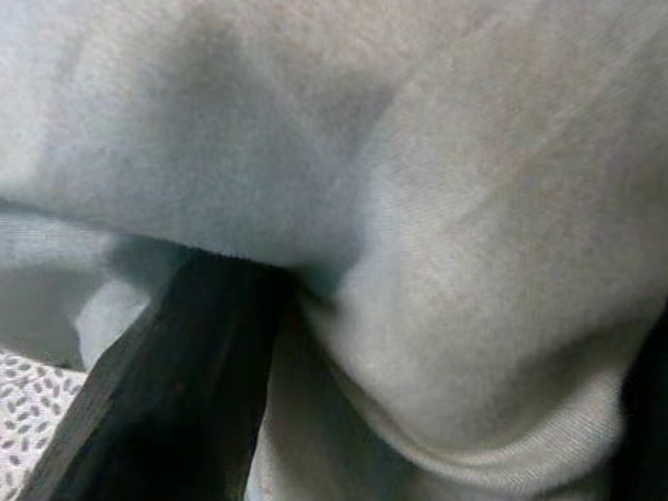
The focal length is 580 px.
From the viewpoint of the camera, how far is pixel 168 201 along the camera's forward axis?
0.201ft

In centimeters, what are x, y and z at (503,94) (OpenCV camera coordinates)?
(1.6, -1.4, 5.2)

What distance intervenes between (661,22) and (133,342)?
0.06 metres

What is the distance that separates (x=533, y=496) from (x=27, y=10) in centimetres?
7.8

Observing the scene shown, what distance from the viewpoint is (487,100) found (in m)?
0.05

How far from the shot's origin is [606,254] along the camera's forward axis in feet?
0.17

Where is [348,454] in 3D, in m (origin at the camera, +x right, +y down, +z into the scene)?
(0.002, 0.030, 0.088)

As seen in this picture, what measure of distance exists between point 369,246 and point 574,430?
29mm

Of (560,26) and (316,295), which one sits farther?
(316,295)

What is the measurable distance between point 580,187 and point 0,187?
6.2cm

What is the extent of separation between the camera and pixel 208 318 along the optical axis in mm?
64

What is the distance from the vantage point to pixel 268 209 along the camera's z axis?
6.0 cm

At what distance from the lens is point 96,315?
0.09 m

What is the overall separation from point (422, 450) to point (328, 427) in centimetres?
2.2

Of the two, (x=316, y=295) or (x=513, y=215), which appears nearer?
(x=513, y=215)

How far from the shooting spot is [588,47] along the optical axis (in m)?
0.05

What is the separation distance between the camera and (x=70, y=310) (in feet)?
0.33

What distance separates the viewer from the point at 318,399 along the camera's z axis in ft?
0.29

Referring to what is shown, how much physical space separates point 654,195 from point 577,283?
11 millimetres

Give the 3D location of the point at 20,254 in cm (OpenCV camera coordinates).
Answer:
(-4.3, 0.0, 8.2)
